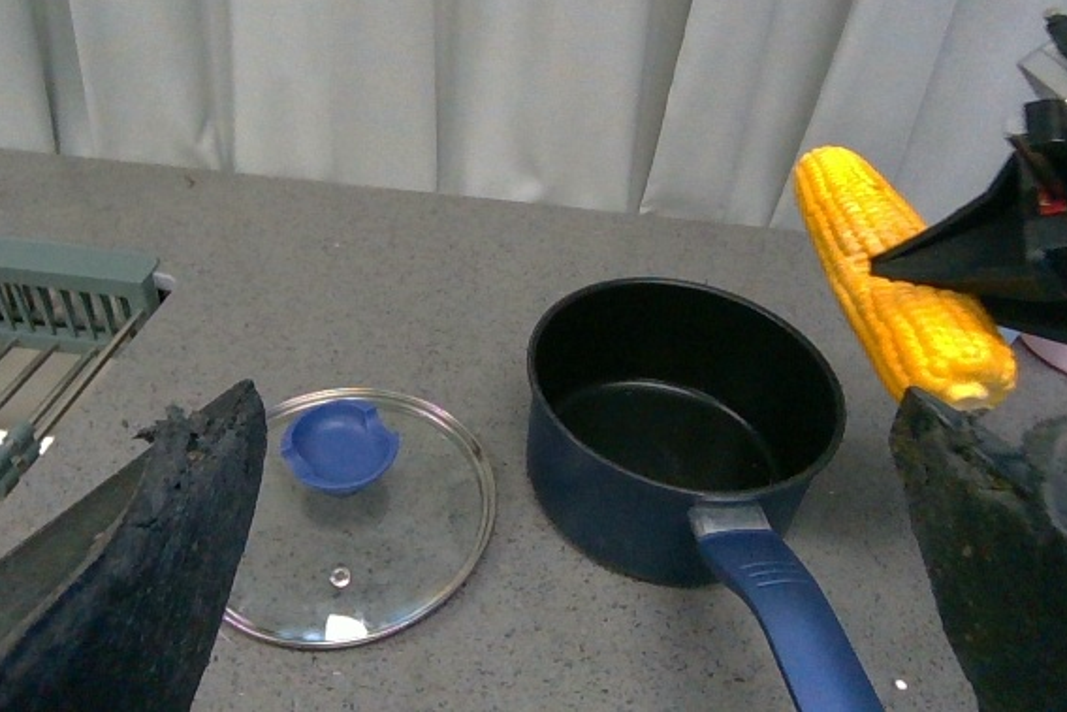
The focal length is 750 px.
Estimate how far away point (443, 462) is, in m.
0.452
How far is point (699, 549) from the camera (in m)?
0.327
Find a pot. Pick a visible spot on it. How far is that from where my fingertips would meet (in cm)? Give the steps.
Where the fingertips would meet: pixel (579, 408), depth ≈ 10.2 cm
Pot: pixel (685, 415), depth ≈ 48.6 cm
Forward = object depth - fingertip depth = 48.6 - 10.2 = 38.4 cm
Right of the fingertips ≈ 10.8 cm
Down from the fingertips ≈ 7.4 cm
Total distance = sqrt(forward^2 + right^2 + down^2) = sqrt(38.4^2 + 10.8^2 + 7.4^2) = 40.6 cm
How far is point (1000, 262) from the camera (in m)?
0.263
